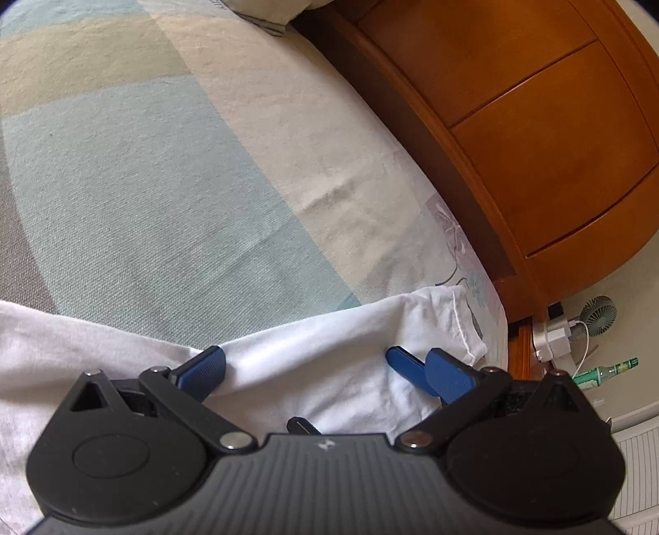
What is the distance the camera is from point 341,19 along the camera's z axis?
1.287 ft

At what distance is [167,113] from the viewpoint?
0.601 feet

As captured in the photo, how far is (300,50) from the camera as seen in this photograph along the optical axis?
1.226 feet

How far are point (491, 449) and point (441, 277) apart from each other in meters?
0.32

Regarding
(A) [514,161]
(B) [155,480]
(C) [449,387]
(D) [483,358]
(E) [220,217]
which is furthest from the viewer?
(A) [514,161]

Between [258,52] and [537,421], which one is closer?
[537,421]

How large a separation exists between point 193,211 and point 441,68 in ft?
1.50

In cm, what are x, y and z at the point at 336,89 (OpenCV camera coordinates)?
(1.4, -27.2, 38.5)

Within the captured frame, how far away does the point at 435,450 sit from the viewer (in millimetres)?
58

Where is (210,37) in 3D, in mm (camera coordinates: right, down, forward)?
(-130, -270, 248)

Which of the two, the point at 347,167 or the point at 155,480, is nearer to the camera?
the point at 155,480

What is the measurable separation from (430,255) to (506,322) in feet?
0.89

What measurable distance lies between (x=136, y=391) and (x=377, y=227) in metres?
0.26

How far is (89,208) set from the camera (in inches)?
5.02

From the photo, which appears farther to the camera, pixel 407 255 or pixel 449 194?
pixel 449 194

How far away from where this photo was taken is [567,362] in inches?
21.91

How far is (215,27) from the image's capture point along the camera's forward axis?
262 mm

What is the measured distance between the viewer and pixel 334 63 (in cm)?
44.6

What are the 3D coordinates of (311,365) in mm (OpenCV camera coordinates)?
(-9, 54, 184)

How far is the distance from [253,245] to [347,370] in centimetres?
10.5

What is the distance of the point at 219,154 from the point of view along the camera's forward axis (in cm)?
20.5

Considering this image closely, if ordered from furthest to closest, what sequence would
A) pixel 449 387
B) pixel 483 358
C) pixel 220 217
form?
pixel 483 358 → pixel 220 217 → pixel 449 387

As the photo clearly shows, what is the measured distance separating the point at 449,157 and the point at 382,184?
187 mm
